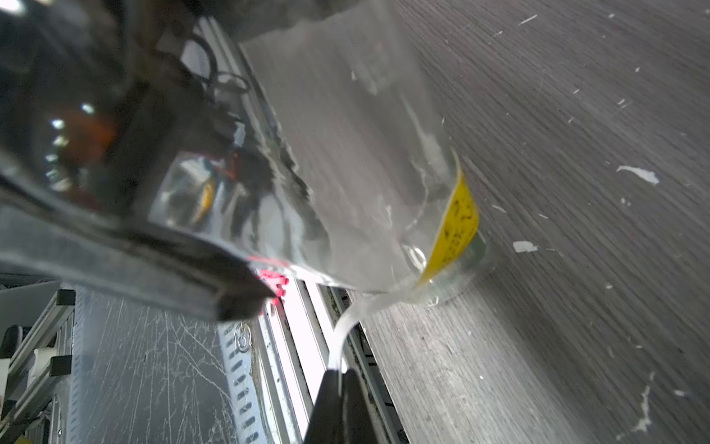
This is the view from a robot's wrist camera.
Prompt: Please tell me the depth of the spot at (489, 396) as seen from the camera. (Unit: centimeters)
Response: It's about 17 centimeters away.

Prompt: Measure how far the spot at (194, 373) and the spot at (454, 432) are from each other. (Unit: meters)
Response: Straight line: 0.26 meters.

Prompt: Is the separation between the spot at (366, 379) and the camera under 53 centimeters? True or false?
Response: true

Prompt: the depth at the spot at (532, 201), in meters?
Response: Maybe 0.17 meters.

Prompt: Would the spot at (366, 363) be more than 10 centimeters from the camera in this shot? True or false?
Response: true

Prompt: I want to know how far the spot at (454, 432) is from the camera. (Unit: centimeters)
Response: 17 centimeters.

